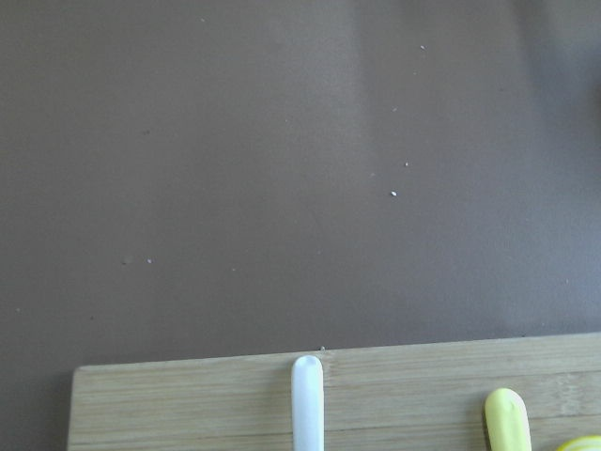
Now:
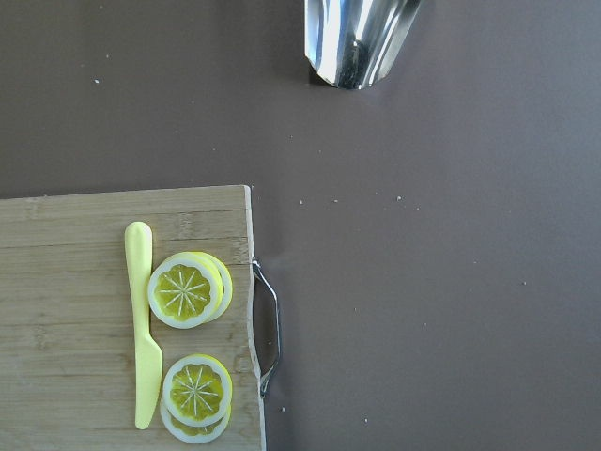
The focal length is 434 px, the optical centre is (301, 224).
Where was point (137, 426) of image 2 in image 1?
out of view
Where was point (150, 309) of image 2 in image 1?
out of view
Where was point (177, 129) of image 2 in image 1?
[511, 253]
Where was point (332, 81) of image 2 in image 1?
out of view
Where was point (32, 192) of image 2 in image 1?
[303, 342]
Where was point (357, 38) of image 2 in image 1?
out of view
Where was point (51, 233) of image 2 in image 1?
[354, 408]
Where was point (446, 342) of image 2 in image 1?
out of view
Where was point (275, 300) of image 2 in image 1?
out of view
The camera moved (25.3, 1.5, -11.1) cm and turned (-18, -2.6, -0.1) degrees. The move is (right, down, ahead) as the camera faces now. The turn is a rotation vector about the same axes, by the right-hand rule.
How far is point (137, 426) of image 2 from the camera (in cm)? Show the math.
Same point in image 1: out of view, so can't triangulate
Depth ~ 36.7 cm
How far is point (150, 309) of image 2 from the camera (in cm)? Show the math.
Same point in image 1: out of view, so can't triangulate
Depth ~ 36.0 cm
